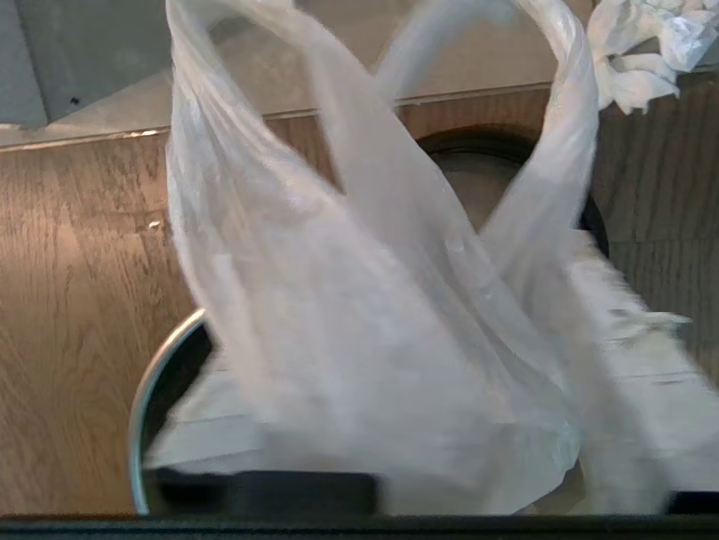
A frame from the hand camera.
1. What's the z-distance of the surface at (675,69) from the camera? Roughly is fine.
Approximately 34 centimetres.
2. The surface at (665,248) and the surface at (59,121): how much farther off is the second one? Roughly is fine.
Approximately 14 centimetres.
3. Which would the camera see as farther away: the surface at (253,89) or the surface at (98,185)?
The surface at (98,185).
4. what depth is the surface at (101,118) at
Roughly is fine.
Approximately 52 centimetres.
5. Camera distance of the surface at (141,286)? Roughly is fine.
Approximately 56 centimetres.
